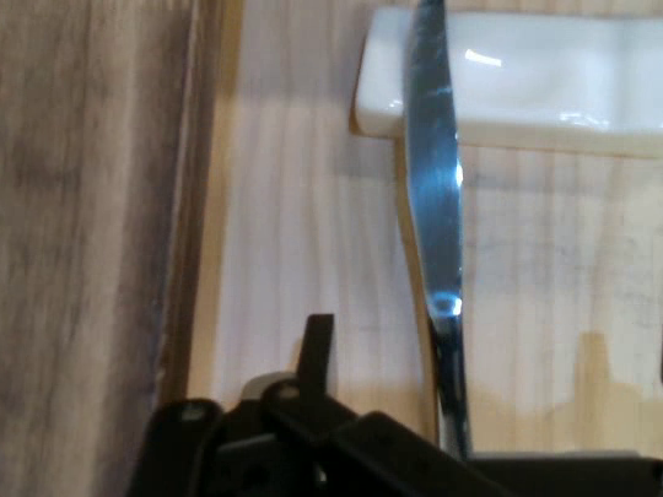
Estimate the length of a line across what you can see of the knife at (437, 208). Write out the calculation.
Actual size ≈ 1.5 cm
Edges: (410, 210), (460, 208)
Size in the image = sqrt((460 - 410)^2 + (210 - 208)^2) = 50 px
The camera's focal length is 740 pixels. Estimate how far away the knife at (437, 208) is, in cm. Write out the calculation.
Depth = focal length * actual size / size in the image = 740 * 1.5 / 50 = 22.2 cm
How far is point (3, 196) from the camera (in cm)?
15.6
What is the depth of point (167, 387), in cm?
14.5
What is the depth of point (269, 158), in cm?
26.7
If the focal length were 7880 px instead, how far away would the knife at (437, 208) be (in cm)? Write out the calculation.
Depth = focal length * actual size / size in the image = 7880 * 1.5 / 50 = 236.4 cm
